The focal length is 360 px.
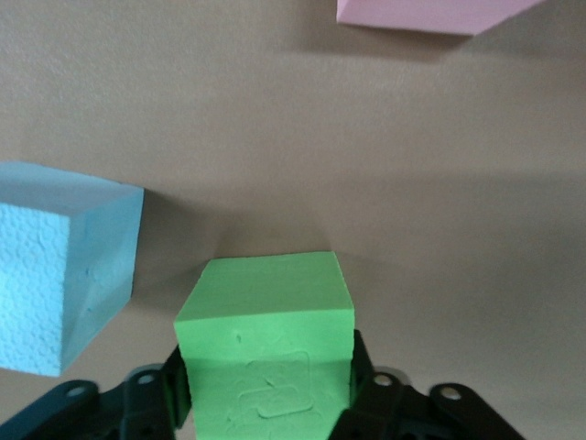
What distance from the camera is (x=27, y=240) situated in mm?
111

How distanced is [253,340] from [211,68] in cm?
11.5

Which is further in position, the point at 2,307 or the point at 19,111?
the point at 19,111

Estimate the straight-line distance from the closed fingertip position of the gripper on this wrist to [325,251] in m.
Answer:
0.056

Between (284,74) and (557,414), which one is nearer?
(284,74)

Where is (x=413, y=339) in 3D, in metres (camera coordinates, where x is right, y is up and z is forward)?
(0.063, -0.062, 0.189)

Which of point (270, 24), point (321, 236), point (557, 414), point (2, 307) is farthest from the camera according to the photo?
point (557, 414)

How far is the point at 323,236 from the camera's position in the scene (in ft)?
0.571

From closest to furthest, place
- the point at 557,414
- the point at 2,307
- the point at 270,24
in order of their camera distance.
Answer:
the point at 2,307
the point at 270,24
the point at 557,414

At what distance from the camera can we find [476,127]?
6.41 inches

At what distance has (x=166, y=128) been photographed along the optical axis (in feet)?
0.525

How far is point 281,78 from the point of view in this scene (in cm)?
15.6

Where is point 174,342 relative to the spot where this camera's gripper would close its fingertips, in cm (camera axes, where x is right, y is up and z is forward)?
(-5.3, 0.0, 2.1)

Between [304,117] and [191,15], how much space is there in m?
0.064

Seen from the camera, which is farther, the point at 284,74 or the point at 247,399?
the point at 284,74

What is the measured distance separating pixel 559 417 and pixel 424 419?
163mm

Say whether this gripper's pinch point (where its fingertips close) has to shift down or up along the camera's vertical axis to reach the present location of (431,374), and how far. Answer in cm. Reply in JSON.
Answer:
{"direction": "down", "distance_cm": 2.1}

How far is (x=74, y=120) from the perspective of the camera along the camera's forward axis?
15.8cm

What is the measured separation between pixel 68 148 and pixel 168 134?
0.047 metres

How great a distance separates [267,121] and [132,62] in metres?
0.063

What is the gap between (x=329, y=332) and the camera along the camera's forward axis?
0.406ft

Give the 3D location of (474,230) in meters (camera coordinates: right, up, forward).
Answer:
(0.089, -0.003, 0.175)

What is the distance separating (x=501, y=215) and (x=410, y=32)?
9.6cm

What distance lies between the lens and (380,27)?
15.0 centimetres

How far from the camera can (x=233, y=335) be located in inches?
4.82

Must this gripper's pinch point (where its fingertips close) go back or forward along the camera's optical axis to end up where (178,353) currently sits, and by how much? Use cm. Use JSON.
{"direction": "back", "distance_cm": 3.2}

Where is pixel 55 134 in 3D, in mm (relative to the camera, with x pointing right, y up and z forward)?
(-109, 41, 159)
